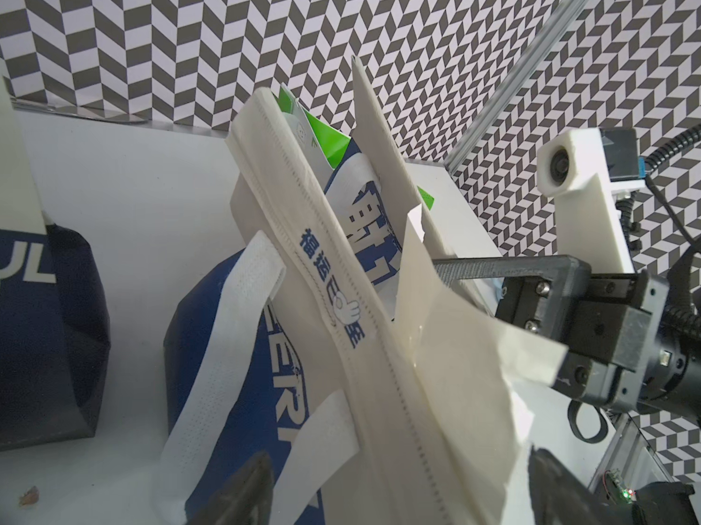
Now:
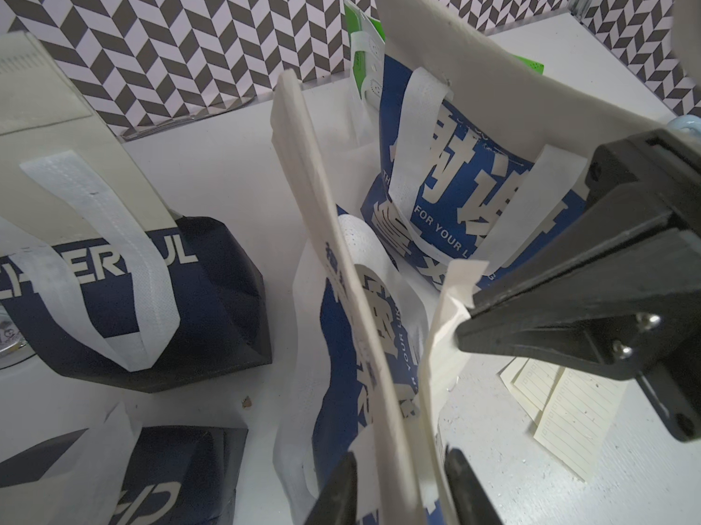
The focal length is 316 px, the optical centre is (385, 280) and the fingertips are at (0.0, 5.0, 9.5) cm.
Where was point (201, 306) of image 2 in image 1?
[26, 344]
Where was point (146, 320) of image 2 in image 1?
out of view
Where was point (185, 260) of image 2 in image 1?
[34, 278]
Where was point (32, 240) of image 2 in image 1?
out of view
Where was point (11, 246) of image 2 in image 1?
out of view
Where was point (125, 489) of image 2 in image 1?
out of view
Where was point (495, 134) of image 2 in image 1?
[399, 235]
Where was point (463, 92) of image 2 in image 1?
[386, 192]
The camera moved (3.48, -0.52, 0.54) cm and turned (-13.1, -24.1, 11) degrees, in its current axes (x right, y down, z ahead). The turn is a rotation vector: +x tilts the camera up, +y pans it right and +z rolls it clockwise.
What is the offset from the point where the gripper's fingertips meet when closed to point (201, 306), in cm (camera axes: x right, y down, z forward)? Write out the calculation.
In image 1: (26, 344)
Lens distortion: small
With the camera's turn undone = (26, 344) rotated by (13.1, 24.1, -11) degrees = (252, 300)
Disparity in x = 252 - 201 = 51 px
Pixels from centre = 252 - 385 = -133 px
Depth = (focal length · move right - pixels from centre · move ahead) / disparity = (316 · 3.48 - (-133) · 0.54) / 51 = (1099.68 - (-71.82)) / 51 = 1171.5 / 51 = 23.0 cm
Right of the camera ≈ -13.6 cm
Down from the camera ≈ 1.8 cm
From the fingertips = (right, down, depth) - fingertips = (-13.6, 1.8, 23.0) - (0.0, 5.0, 9.5) = (-13.6, -3.2, 13.5) cm
Would the fingertips close on that exact spot? no
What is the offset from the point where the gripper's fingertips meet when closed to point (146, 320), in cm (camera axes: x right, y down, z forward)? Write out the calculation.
In image 1: out of view, so can't triangulate
Depth by eye ≈ 20.4 cm
Right of the camera ≈ -15.6 cm
Down from the camera ≈ 2.4 cm
From the fingertips = (right, down, depth) - fingertips = (-15.6, 2.4, 20.4) - (0.0, 5.0, 9.5) = (-15.6, -2.6, 10.9) cm
Would the fingertips close on that exact spot? no
